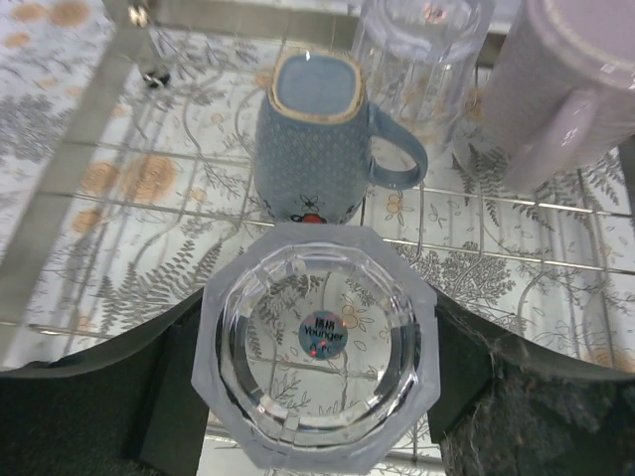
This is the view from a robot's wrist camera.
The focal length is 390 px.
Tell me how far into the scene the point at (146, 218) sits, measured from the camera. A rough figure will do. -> 12 inches
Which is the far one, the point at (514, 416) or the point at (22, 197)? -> the point at (22, 197)
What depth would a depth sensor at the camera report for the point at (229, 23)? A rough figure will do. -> 12 inches
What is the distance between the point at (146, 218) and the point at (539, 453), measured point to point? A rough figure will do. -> 11 inches
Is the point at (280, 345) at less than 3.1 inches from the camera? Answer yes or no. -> no
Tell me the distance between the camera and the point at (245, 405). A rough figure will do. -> 4 inches
